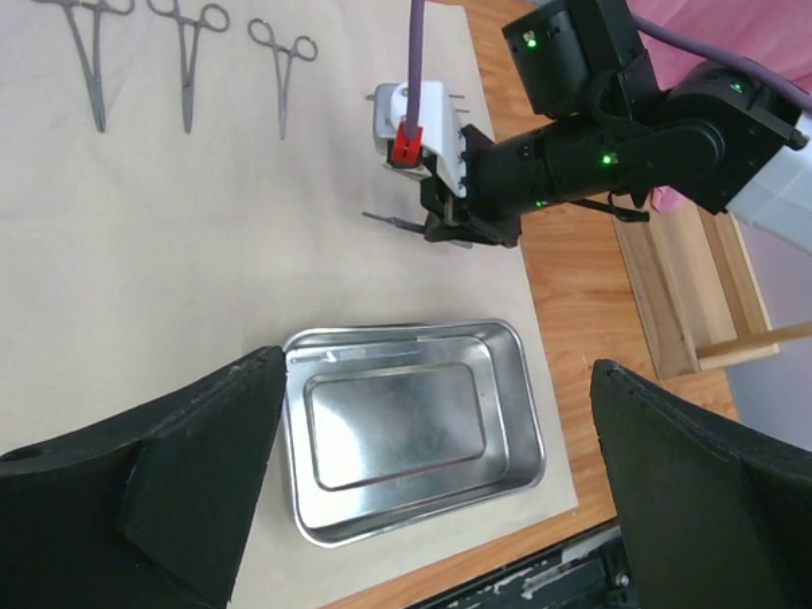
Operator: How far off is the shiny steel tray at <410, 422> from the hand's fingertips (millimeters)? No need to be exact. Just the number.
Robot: 337
